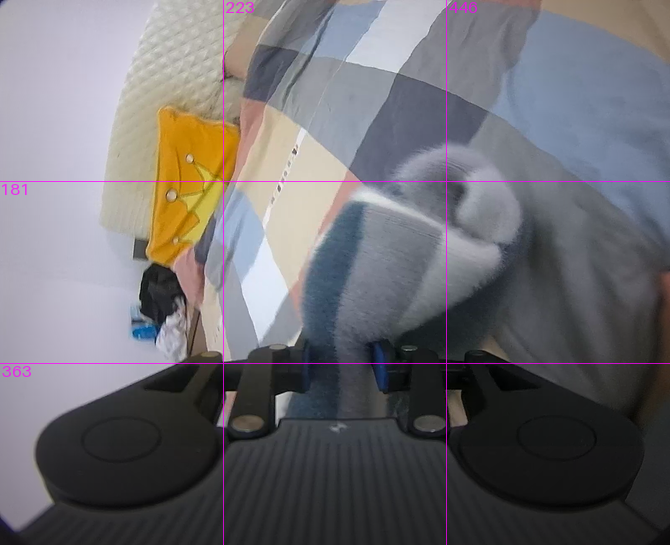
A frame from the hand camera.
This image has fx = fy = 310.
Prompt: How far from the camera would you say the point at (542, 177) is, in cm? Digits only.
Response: 21.1

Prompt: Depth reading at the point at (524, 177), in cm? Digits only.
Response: 22.6

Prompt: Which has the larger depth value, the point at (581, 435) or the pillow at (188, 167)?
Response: pillow at (188, 167)

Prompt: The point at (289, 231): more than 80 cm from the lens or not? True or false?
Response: False

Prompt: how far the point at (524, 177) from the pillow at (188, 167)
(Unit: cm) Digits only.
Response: 105.5

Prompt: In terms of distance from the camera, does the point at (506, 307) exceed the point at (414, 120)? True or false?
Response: False

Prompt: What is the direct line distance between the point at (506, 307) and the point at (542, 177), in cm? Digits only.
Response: 11.3

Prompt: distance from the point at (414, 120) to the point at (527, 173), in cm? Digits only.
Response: 17.3

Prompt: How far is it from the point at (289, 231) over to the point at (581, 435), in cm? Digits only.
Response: 55.9

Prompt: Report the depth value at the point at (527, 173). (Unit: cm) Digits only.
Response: 22.3

